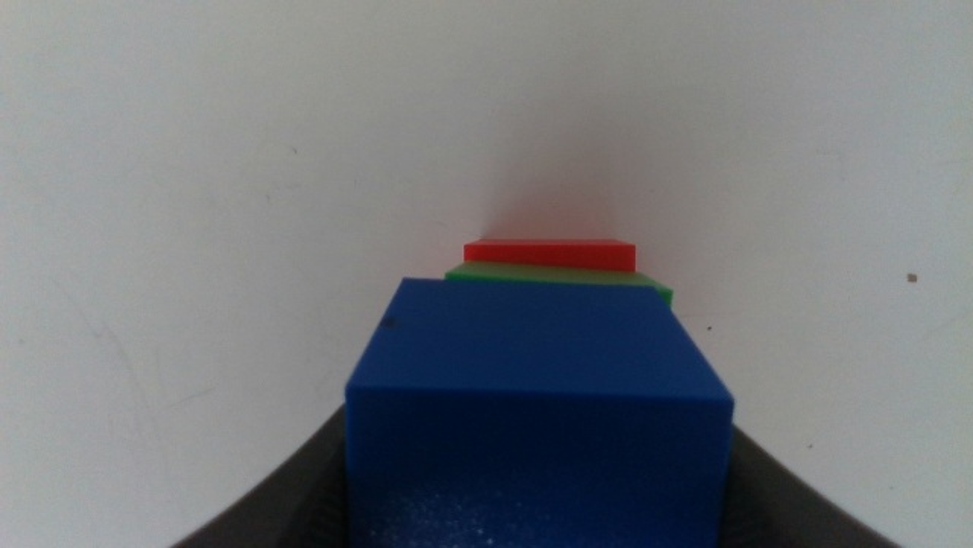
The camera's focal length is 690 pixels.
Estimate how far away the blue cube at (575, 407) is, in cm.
9.8
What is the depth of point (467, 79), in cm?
24.0
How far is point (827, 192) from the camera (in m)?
0.240
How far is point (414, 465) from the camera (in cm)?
9.9
